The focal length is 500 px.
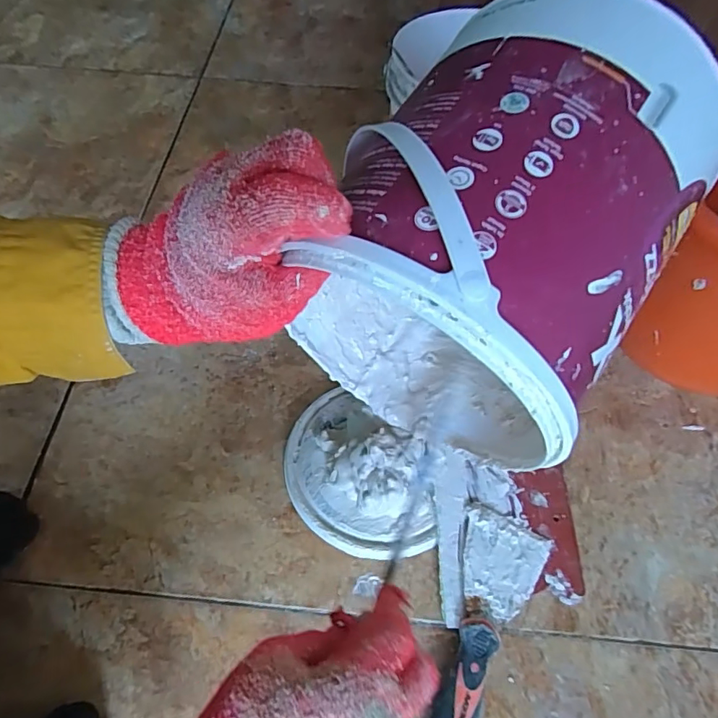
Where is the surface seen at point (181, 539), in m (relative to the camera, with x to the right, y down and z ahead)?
(-0.158, 0.161, 0.431)

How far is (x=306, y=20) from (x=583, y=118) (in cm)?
96.5

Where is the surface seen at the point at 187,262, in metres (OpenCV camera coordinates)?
(-0.075, -0.041, 0.219)

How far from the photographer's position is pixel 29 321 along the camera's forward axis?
237 millimetres

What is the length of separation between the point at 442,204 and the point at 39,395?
47.8cm

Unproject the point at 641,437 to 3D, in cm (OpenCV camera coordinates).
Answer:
(28.5, 8.2, 52.4)

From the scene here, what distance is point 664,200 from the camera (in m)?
0.241

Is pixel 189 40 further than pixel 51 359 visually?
Yes

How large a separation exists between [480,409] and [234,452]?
0.828 feet

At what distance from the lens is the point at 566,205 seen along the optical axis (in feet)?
0.706

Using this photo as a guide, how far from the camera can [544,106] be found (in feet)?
0.747

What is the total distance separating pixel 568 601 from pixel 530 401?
0.306m

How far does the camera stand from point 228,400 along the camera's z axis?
1.690 ft

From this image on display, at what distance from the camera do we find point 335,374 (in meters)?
0.355

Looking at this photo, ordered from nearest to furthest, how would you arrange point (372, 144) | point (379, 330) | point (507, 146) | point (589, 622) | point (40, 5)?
1. point (507, 146)
2. point (372, 144)
3. point (379, 330)
4. point (589, 622)
5. point (40, 5)

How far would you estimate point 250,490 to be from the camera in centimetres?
46.1

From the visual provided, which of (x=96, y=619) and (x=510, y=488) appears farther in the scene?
(x=510, y=488)

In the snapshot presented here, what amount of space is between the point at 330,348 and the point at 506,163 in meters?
0.173

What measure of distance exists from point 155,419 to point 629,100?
45.1 cm

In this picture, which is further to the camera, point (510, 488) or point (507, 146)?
point (510, 488)

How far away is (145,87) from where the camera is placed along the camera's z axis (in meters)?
0.839

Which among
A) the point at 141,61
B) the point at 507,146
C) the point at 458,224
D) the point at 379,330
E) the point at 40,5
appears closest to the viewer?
the point at 458,224

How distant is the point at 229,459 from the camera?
477mm
